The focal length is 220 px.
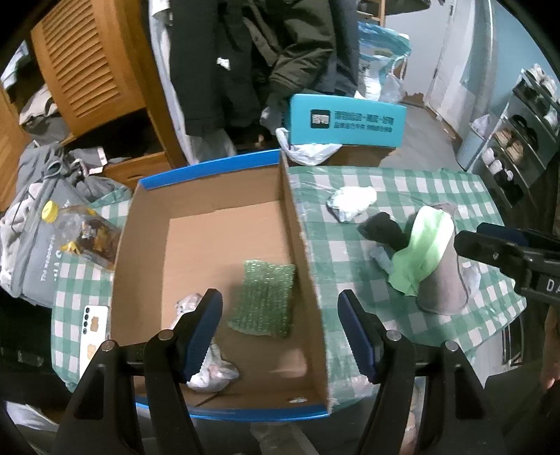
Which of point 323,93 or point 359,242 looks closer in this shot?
point 359,242

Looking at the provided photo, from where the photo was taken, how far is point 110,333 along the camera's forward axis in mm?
166

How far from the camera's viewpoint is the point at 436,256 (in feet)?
0.916

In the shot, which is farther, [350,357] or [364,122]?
[364,122]

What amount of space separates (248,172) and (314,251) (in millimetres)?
151

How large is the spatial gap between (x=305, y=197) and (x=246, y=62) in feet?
1.255

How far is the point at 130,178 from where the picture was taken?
739 millimetres

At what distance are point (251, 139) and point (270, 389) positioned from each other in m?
0.870

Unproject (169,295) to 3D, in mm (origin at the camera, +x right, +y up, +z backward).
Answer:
(-171, -94, -298)

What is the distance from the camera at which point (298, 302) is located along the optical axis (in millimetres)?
283

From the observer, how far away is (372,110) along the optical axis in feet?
1.510

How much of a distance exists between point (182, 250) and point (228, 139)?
0.602 metres

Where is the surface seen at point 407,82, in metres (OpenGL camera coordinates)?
(1.042, 1.247, -1.168)

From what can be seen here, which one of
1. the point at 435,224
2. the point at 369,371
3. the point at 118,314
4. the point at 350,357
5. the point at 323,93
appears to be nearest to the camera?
the point at 369,371

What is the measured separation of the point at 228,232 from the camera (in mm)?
346

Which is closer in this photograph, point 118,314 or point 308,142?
point 118,314

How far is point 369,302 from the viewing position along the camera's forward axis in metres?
0.291

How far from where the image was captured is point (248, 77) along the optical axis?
42.7 centimetres

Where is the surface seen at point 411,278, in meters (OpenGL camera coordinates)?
(0.219, -0.069, -0.303)

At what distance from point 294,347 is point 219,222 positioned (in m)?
0.232

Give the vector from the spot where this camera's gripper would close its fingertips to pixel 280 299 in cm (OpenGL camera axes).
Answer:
(0.2, -4.8, -14.2)

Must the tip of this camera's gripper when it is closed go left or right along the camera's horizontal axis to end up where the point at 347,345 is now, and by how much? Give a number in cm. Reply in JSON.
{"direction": "right", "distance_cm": 9.3}

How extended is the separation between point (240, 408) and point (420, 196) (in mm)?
484

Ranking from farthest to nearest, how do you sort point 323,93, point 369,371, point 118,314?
point 323,93 > point 118,314 > point 369,371

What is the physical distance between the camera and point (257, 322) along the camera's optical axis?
26.1 centimetres

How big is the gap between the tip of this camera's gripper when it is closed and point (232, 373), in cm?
18.4

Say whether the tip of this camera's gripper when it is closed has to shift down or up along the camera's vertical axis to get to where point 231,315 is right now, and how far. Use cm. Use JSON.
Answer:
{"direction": "down", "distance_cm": 7.6}
